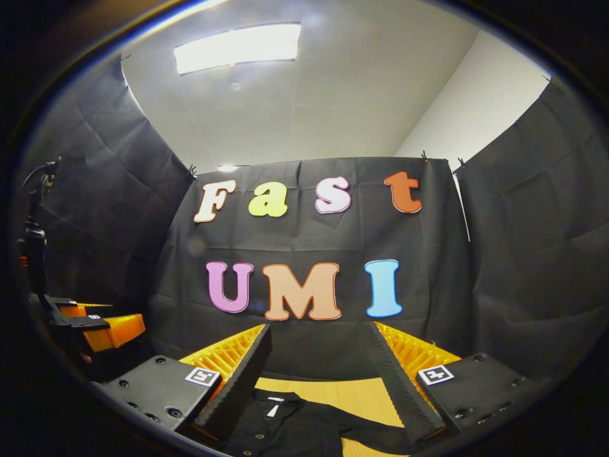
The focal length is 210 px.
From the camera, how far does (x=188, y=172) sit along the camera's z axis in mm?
1300

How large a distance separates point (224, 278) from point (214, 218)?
0.44 m

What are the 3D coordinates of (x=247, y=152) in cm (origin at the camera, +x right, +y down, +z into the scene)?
(-70.3, -108.4, 237.3)

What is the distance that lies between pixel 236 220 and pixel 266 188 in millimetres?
277

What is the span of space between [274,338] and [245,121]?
2.23 m

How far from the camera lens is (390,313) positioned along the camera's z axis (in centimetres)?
79.4

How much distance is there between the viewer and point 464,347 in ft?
2.02

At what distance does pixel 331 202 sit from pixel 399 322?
2.474 feet

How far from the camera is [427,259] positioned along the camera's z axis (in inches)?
34.00

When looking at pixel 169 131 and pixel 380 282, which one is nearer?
pixel 380 282

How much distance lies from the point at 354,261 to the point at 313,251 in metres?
0.20

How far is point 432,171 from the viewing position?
1072 mm

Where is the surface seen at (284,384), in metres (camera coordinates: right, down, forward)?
(-0.104, 0.773, 0.674)

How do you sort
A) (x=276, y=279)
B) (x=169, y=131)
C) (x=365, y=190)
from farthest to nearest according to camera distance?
(x=169, y=131) → (x=365, y=190) → (x=276, y=279)

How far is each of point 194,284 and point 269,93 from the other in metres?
1.90

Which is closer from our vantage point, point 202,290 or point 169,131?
point 202,290

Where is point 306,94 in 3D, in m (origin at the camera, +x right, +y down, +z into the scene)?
(-0.008, -1.448, 1.596)

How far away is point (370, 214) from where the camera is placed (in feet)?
3.36

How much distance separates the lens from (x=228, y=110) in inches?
68.89

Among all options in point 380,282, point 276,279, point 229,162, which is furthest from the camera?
point 229,162

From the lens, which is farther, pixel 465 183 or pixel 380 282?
pixel 465 183

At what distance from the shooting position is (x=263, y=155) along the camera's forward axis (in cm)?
243.3

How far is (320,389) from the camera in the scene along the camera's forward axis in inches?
24.32
